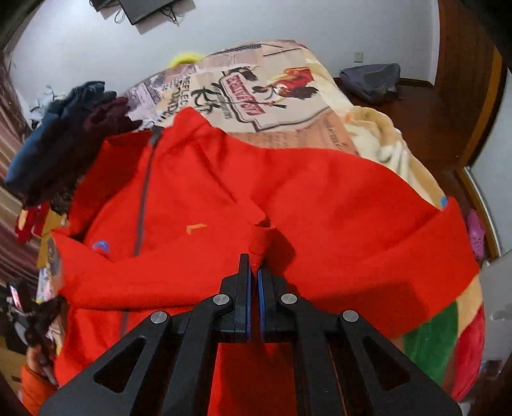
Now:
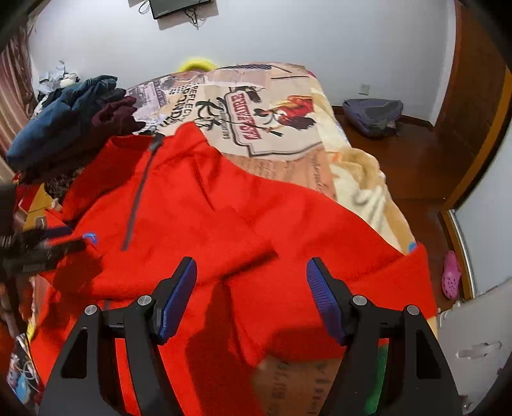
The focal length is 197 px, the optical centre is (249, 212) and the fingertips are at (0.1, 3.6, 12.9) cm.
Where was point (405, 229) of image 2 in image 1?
[433, 184]
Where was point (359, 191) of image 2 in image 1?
[380, 147]
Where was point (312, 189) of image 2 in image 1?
[333, 149]
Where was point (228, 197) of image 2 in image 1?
[241, 174]
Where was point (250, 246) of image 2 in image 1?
[275, 221]
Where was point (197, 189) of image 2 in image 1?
[206, 173]
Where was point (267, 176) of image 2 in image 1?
[279, 147]
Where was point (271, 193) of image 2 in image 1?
[288, 161]
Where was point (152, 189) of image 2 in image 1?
[158, 182]
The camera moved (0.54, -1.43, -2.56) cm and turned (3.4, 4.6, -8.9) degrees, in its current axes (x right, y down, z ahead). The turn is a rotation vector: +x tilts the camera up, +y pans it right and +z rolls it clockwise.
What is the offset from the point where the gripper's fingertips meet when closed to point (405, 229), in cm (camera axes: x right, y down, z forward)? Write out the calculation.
Match in image 1: (433, 184)
Lens distortion: too large to triangulate
Depth ≈ 21.5 cm
Right of the camera ≈ 22.2 cm
Down from the camera ≈ 2.4 cm
From the fingertips = (right, down, depth) - fingertips = (22.2, 2.4, 21.5) - (0.1, 3.6, 12.9) = (22.1, -1.2, 8.6) cm
Between the fingers? no
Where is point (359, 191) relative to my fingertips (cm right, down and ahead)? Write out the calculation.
Match in image 1: (380, 147)
Lens distortion: too large to triangulate
Depth ≈ 23.4 cm
Right of the camera ≈ 14.9 cm
Down from the camera ≈ -2.8 cm
From the fingertips = (right, down, depth) - fingertips = (14.9, -2.8, 23.4) - (0.1, 3.6, 12.9) = (14.8, -6.4, 10.5) cm
Between the fingers? no
